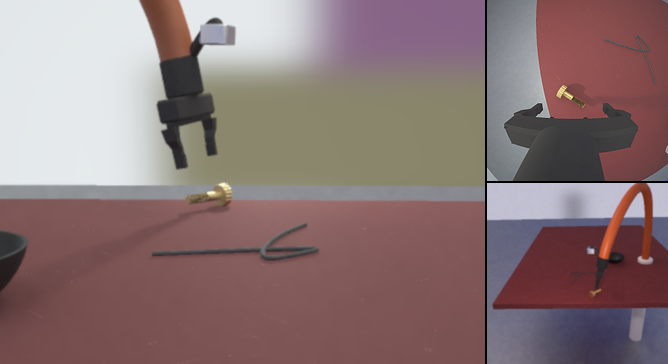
Question: Verify: pixel <497, 54> has smaller depth from the camera than pixel <624, 90>.
a: No
b: Yes
Answer: a

Question: Pixel <664, 44> is how far from the camera?
a: 174 millimetres
b: 247 millimetres
Answer: a

Question: How far does the bolt at <569, 95> lie from the point of view of this shot?
a: 632 millimetres
b: 1187 millimetres
c: 337 millimetres
d: 179 millimetres
Answer: d

Question: How far is pixel <591, 77> from me, looking through this camera?
a: 195 millimetres
b: 103 millimetres
c: 370 millimetres
Answer: a

Question: Distance from camera to pixel <646, 48>: does it exceed 300 millimetres?
a: No
b: Yes
Answer: a

Question: How far is pixel <633, 94> from where the picture was taken?
a: 412 millimetres
b: 191 millimetres
Answer: b

